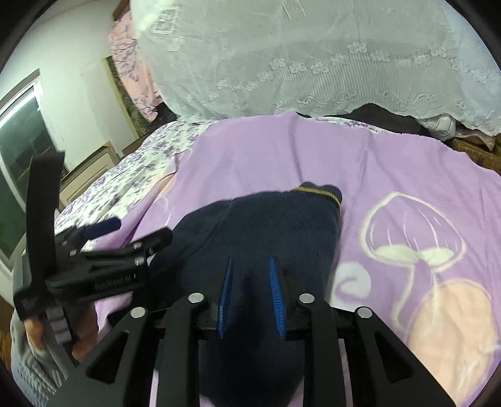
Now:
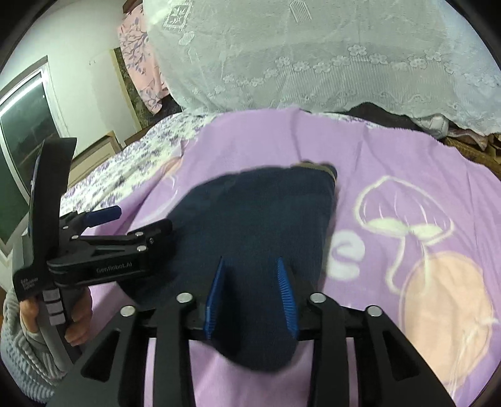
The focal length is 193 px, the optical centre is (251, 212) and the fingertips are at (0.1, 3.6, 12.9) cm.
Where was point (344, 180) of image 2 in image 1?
[349, 199]
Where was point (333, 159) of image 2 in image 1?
[336, 174]
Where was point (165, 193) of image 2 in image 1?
[159, 215]
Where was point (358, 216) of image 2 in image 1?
[364, 243]
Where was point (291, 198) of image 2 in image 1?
[292, 226]
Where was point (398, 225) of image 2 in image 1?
[407, 252]
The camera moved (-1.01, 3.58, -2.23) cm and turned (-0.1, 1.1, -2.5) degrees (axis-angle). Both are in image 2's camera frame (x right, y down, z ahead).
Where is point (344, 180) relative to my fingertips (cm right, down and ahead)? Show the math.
In image 1: (349, 199)
Lens distortion: too large to triangulate
Depth ≈ 26.6 cm
Right of the camera ≈ 14.0 cm
Down from the camera ≈ -4.8 cm
Offset = (right, down, depth) - fingertips = (14.0, -4.8, 26.6) - (0.1, 3.6, 12.9) = (13.9, -8.4, 13.7) cm
Between the fingers? no
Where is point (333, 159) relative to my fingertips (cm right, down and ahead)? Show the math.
In image 1: (336, 174)
Lens distortion: too large to triangulate
Depth ≈ 29.6 cm
Right of the camera ≈ 13.8 cm
Down from the camera ≈ -8.9 cm
Offset = (right, down, depth) - fingertips = (13.8, -8.9, 29.6) - (0.1, 3.6, 12.9) = (13.7, -12.5, 16.7) cm
Between the fingers? no
